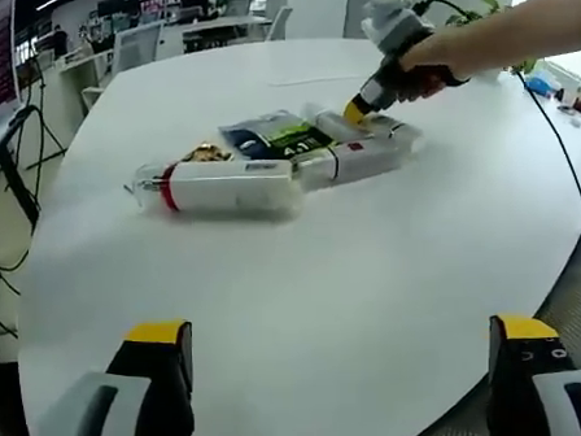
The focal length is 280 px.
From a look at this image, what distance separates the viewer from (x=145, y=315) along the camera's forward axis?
0.626 ft

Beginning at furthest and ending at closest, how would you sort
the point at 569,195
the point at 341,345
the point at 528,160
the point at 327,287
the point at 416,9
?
the point at 528,160
the point at 569,195
the point at 416,9
the point at 327,287
the point at 341,345

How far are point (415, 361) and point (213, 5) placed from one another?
474.3cm

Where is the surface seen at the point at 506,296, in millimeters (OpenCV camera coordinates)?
(185, 76, 180)

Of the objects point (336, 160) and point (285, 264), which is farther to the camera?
point (336, 160)

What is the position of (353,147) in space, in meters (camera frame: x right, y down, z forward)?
(0.069, -0.079, 0.292)

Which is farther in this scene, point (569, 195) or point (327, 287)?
point (569, 195)

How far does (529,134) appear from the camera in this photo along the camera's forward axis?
414 mm

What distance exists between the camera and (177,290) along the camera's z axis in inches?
8.23

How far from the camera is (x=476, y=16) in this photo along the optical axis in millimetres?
638

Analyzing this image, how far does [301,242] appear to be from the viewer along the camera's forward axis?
0.241 meters

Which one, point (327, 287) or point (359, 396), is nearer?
point (359, 396)

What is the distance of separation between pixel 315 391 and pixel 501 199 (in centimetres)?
30.5

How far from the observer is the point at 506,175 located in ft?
0.994

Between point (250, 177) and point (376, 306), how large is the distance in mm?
153

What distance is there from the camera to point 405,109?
450 millimetres

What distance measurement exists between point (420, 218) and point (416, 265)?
6.0cm

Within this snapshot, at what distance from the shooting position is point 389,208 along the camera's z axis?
0.267 metres

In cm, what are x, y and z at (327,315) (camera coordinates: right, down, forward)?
(2.5, 7.2, 19.1)

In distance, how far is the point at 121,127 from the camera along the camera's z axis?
432mm

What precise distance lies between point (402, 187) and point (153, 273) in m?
0.272

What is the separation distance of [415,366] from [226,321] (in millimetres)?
138

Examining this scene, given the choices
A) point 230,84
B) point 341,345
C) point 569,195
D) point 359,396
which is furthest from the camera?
point 230,84
